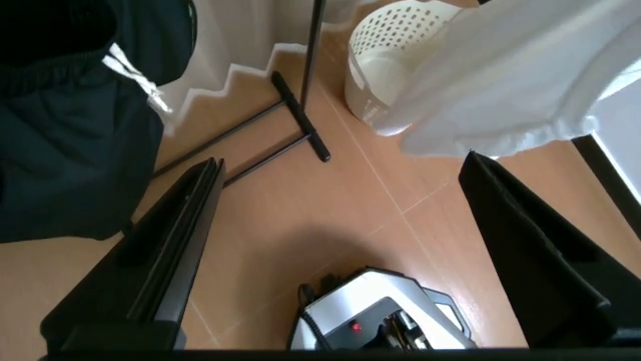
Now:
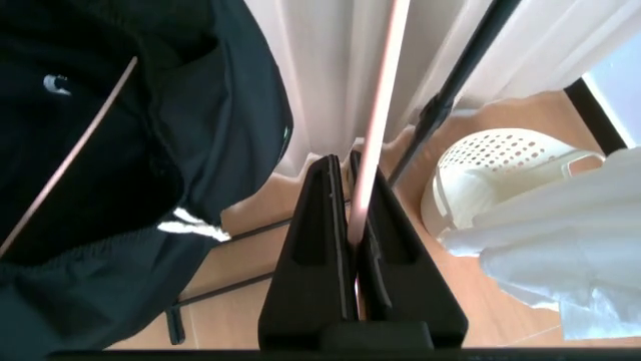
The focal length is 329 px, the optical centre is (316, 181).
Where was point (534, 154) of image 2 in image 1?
[431, 23]
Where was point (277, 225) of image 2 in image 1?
[216, 141]
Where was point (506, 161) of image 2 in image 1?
[410, 37]
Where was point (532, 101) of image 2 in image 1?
out of view
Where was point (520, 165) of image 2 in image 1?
[422, 38]
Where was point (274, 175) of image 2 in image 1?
[200, 95]
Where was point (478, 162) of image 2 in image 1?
[387, 43]
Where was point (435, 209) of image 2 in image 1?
[356, 89]
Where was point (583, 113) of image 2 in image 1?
out of view
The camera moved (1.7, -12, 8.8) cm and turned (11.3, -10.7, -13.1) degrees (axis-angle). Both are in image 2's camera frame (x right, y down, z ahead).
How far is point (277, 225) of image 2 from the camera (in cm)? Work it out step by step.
In image 1: (216, 141)
Lens distortion: small
Without the rotation = (216, 141) rotated by (-11.3, 10.7, 13.1) degrees = (284, 192)
Shift in y = 192 - 225 = -33 px
Pixels from centre = 192 - 181 = 11 px
Depth = (focal length · move down - pixels from centre · move ahead) / shift = (329 · (-12) - 11 · 8.8) / (-33) = (-3948 - 96.8) / (-33) = -4044.8 / (-33) = 122.6 cm
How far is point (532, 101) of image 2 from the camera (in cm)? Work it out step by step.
In image 1: out of view, so can't triangulate
Estimated depth ≈ 138.8 cm
